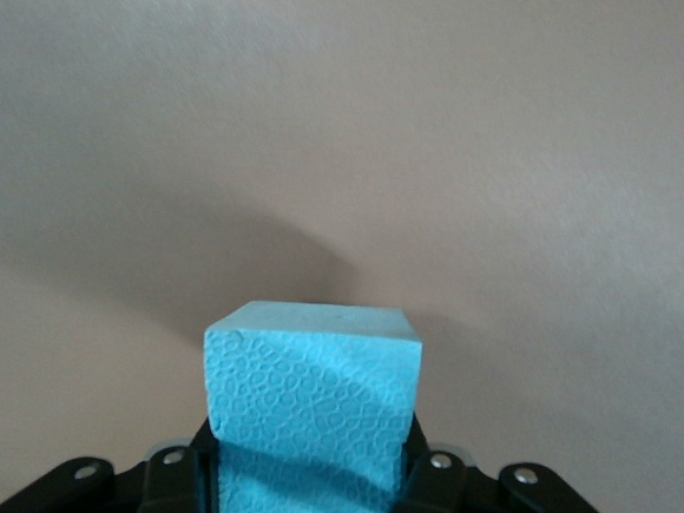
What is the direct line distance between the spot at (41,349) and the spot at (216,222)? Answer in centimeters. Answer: It comes to 12.2 cm.
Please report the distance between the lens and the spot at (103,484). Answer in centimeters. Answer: Maybe 10.5 cm.
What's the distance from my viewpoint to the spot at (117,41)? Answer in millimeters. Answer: Approximately 201 mm.
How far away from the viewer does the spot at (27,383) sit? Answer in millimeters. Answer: Its depth is about 246 mm.
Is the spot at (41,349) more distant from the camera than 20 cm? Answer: yes
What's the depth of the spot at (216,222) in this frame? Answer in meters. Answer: Approximately 0.216 m.
